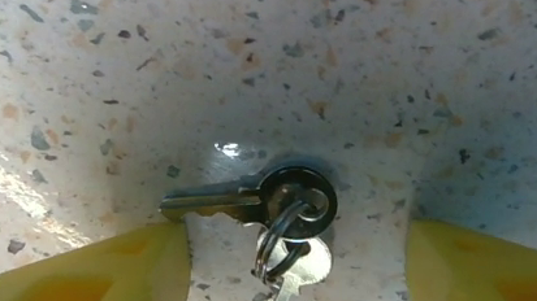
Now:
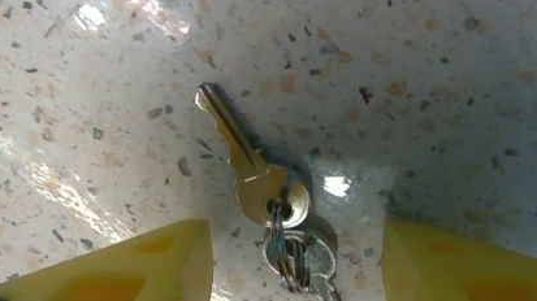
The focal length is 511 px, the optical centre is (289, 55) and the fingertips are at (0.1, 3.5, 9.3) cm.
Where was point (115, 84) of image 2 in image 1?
[207, 126]
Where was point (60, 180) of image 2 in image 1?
[116, 214]
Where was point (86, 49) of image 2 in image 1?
[183, 87]
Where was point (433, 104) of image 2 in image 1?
[521, 168]
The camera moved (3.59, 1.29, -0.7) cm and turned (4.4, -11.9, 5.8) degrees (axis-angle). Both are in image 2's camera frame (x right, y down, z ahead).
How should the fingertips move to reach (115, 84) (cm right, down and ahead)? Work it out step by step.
Same point in image 1: (207, 126)
Lens distortion: small
With the camera's turn undone = (207, 126) rotated by (-4.4, 11.9, -5.8) degrees = (323, 168)
Parallax in x = 323 - 115 = 208 px
Pixels from centre = 323 - 289 = 34 px
Depth = (focal length · move right - pixels from centre · move ahead) / parallax = (511 · 3.59 - 34 · (-0.7)) / 208 = (1834.49 - (-23.8)) / 208 = 1858.29 / 208 = 8.9 cm
Right of the camera = (x - centre x) · depth / focal length = (115 - 289) · 8.9 / 511 = -3.0 cm
Down from the camera = (y - centre y) · depth / focal length = (84 - 55) · 8.9 / 511 = 0.5 cm
Offset = (right, down, depth) - fingertips = (-3.0, 0.5, 8.9) - (0.1, 3.5, 9.3) = (-3.1, -3.0, -0.4) cm
Between the fingers? no
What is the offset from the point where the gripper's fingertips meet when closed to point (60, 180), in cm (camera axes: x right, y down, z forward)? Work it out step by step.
Same point in image 1: (116, 214)
Lens distortion: small
With the camera's turn undone = (116, 214) rotated by (-4.4, 11.9, -5.8) degrees = (243, 261)
Parallax in x = 243 - 60 = 183 px
Pixels from centre = 243 - 289 = -46 px
Depth = (focal length · move right - pixels from centre · move ahead) / parallax = (511 · 3.59 - (-46) · (-0.7)) / 183 = (1834.49 - 32.2) / 183 = 1802.29 / 183 = 9.8 cm
Right of the camera = (x - centre x) · depth / focal length = (60 - 289) · 9.8 / 511 = -4.4 cm
Down from the camera = (y - centre y) · depth / focal length = (180 - 55) · 9.8 / 511 = 2.4 cm
Offset = (right, down, depth) - fingertips = (-4.4, 2.4, 9.8) - (0.1, 3.5, 9.3) = (-4.5, -1.1, 0.5) cm
Between the fingers? maybe
